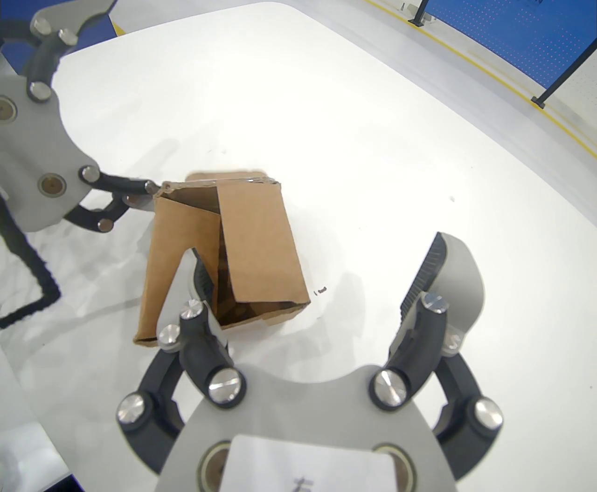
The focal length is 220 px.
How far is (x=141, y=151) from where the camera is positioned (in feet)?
0.75

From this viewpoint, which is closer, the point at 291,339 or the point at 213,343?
the point at 213,343

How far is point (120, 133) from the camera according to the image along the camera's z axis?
0.23 meters

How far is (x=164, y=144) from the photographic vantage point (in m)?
0.24

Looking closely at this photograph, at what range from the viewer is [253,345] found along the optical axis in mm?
170

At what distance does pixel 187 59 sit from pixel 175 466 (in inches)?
16.76

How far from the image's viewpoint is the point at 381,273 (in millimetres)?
216

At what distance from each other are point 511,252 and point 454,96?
6.762 ft

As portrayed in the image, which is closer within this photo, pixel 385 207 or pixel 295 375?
pixel 295 375

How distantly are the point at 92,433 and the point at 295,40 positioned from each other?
0.55 m

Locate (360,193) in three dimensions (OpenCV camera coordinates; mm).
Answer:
(66, -46, 256)

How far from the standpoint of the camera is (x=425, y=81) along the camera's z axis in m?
1.75

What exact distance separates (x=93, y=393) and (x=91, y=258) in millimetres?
102

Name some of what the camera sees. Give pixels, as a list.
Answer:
- carton (253, 242)

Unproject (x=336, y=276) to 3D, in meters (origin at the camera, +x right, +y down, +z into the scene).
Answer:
(0.031, 0.040, 0.207)

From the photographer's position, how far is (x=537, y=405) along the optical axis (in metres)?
0.18

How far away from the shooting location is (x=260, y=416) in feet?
0.17

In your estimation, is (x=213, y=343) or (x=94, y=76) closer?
(x=213, y=343)
